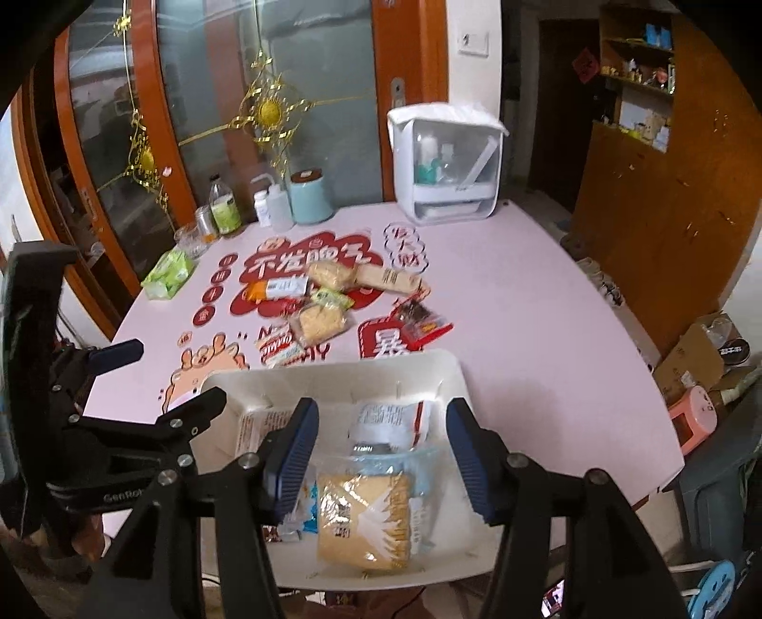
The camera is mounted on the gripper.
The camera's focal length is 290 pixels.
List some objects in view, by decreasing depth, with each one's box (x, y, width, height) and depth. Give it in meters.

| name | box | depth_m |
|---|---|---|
| blue canister | [290, 169, 44, 56] | 0.685 |
| plastic bottle with green label | [209, 174, 32, 61] | 0.672 |
| green tissue pack | [141, 248, 54, 52] | 0.589 |
| white storage box | [388, 103, 119, 121] | 0.582 |
| yellow snack package | [306, 260, 50, 31] | 0.514 |
| red and white cookie packet | [256, 324, 50, 44] | 0.432 |
| white snack packet | [235, 410, 58, 48] | 0.313 |
| white snack packet | [349, 401, 86, 50] | 0.294 |
| white storage box | [191, 350, 310, 240] | 0.241 |
| yellow snack package | [318, 474, 93, 96] | 0.230 |

